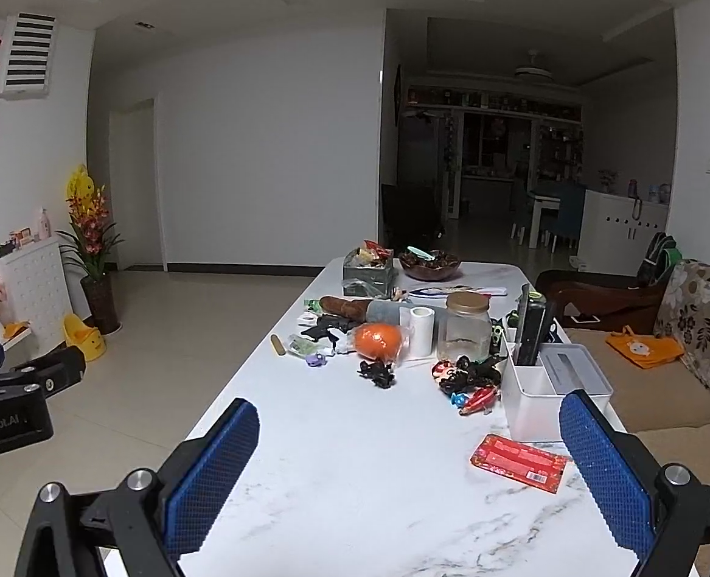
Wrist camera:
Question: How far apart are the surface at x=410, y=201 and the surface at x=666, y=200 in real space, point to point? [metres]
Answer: 2.77

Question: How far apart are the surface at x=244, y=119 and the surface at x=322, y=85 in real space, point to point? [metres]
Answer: 0.82

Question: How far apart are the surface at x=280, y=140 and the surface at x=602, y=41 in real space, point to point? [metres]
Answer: 3.38

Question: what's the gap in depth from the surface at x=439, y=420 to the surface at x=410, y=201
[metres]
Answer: 2.89

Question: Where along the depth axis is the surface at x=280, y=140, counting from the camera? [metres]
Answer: 3.30

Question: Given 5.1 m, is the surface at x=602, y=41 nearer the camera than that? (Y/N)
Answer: Y

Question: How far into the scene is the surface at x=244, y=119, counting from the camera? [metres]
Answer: 3.28

